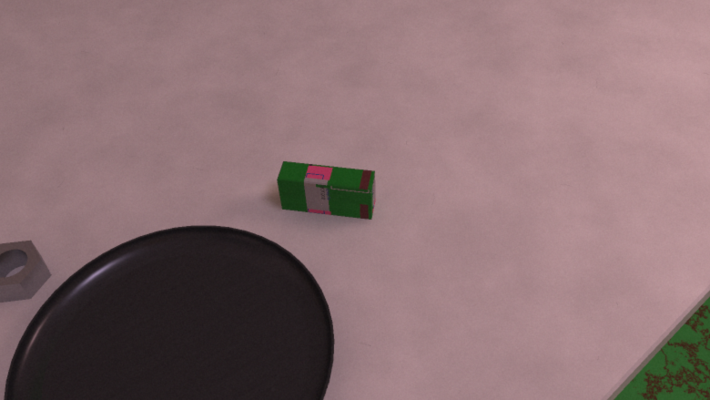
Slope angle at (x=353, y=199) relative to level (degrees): 90
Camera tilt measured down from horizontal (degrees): 49
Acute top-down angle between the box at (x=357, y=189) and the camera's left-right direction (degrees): 10
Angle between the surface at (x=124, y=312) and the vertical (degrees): 90
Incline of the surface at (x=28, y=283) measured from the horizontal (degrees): 90
